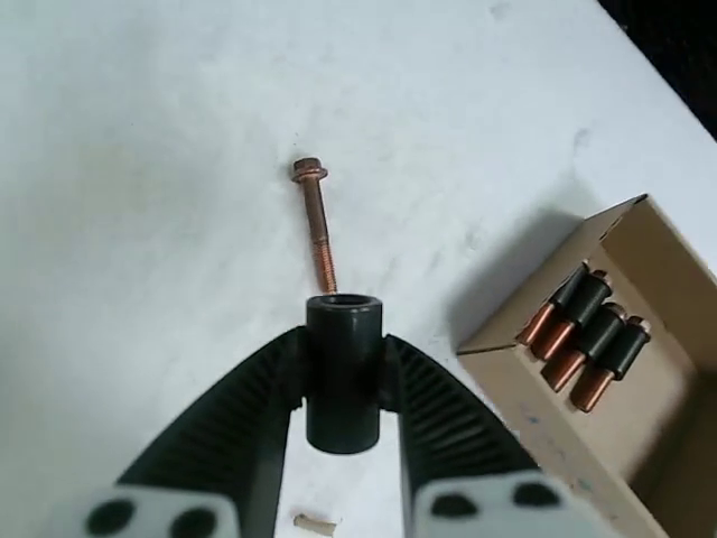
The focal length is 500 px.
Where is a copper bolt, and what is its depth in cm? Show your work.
Location: (315, 219)
Opposite edges: (308, 158), (319, 288)
Size in pixels = sqrt((319 - 308)^2 + (288 - 158)^2) = 130 px
Real size: about 7.2 cm
Depth = focal length * real size / size in pixels = 500 * 7.2 / 130 = 27.7 cm
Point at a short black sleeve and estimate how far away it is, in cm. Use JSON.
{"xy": [342, 387], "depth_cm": 12.2}
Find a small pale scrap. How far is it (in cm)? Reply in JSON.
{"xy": [315, 521], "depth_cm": 24.2}
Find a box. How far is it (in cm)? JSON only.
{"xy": [527, 392], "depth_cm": 25.6}
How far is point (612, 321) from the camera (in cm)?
30.6
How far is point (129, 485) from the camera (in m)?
0.077
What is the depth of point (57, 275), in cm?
23.4
